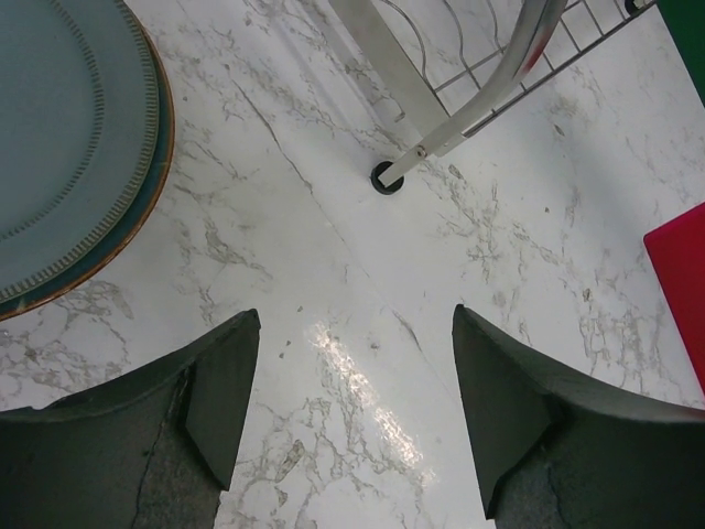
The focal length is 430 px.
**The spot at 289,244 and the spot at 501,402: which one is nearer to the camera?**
the spot at 501,402

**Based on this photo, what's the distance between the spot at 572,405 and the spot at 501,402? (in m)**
0.031 m

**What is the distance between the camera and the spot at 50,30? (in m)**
0.224 m

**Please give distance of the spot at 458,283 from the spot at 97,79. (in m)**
0.263 m

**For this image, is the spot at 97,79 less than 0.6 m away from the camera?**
yes

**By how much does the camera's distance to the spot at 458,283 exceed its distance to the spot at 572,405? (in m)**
0.260 m

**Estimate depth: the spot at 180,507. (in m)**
0.085 m

